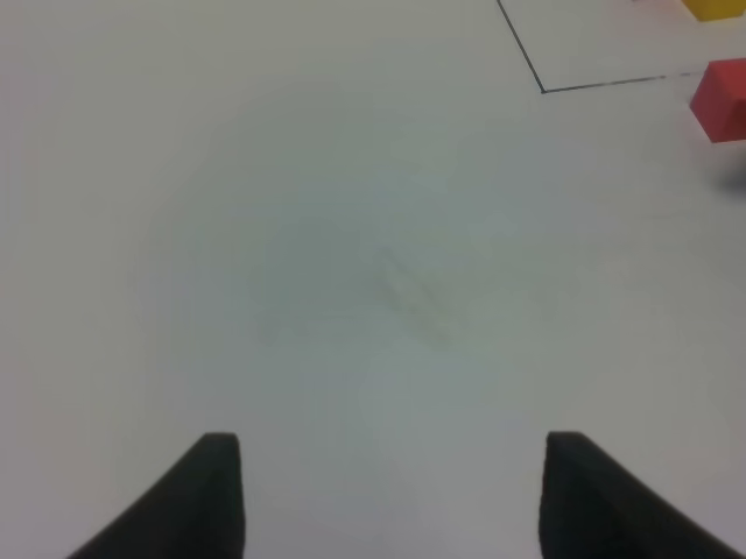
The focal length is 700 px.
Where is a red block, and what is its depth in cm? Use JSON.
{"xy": [723, 104], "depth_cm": 47.5}
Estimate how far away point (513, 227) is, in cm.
44.9
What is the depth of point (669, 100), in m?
0.531
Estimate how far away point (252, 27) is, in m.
0.558
